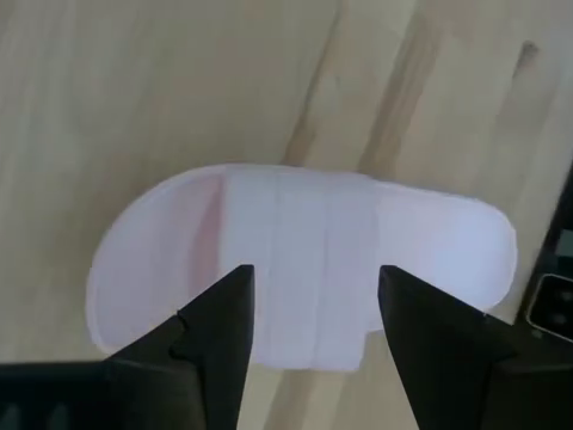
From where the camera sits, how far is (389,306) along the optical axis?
0.097m

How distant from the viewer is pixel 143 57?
189 mm

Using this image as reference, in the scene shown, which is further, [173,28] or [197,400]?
[173,28]

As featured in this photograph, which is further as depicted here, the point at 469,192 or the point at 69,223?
the point at 469,192

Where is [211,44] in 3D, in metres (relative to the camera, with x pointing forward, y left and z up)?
(0.200, 0.039, 0.088)

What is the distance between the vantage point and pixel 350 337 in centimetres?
17.7

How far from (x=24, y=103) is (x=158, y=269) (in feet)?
0.314

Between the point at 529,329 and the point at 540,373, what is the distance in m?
0.300

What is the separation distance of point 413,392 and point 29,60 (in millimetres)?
199

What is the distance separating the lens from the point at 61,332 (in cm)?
18.9

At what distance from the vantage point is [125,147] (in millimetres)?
190

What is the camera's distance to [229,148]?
0.687 ft

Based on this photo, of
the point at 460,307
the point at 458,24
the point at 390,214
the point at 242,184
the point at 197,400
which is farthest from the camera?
the point at 458,24

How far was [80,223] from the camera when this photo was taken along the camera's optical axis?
0.612ft

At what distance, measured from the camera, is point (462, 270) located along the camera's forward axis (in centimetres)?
23.7

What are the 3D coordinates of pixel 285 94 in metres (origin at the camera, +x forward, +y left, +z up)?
(0.218, 0.000, 0.067)

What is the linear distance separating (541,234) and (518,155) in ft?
0.232

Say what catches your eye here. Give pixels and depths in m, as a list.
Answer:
- light pink slide (301, 263): 0.172 m
